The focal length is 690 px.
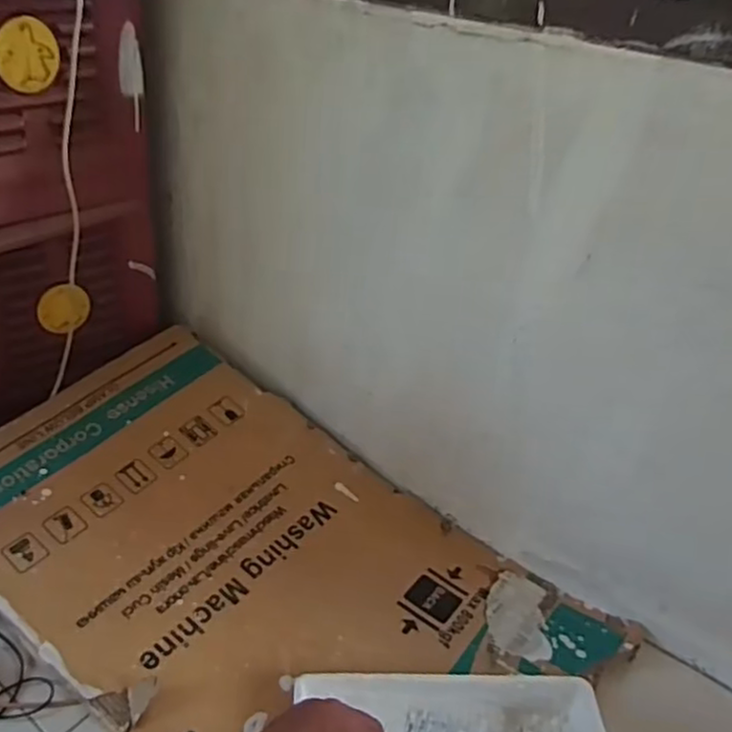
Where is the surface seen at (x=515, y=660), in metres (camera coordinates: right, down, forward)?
(0.205, 0.415, 0.968)

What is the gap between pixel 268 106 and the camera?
110.7 cm

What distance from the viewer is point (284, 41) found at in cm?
104.5

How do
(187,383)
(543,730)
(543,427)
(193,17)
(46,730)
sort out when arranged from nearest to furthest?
(46,730), (543,730), (543,427), (193,17), (187,383)

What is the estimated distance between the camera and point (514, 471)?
1.076 meters

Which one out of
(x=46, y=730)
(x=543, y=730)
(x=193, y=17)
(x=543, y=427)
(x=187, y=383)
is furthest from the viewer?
(x=187, y=383)

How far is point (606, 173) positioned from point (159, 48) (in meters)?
0.752

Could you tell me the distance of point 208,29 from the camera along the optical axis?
3.634 ft

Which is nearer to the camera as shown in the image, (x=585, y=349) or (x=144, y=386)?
(x=585, y=349)

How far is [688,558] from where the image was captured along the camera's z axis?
3.103 ft

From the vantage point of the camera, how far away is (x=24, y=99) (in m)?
0.993

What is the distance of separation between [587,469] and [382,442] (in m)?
0.360

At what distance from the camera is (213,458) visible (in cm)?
114.1

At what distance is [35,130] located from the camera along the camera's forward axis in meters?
1.026

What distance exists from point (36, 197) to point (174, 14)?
36.3 centimetres

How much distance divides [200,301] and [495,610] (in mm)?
791

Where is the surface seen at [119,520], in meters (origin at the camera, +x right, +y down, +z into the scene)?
(-0.383, 0.239, 1.009)

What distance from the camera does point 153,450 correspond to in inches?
43.88

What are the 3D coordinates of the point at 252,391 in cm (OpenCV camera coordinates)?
(-21.5, 5.1, 126.5)

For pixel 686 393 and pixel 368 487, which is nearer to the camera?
pixel 686 393

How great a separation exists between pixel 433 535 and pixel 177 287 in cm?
69.7

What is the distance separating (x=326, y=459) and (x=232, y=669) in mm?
422

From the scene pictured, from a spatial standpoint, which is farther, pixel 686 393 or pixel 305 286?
pixel 305 286
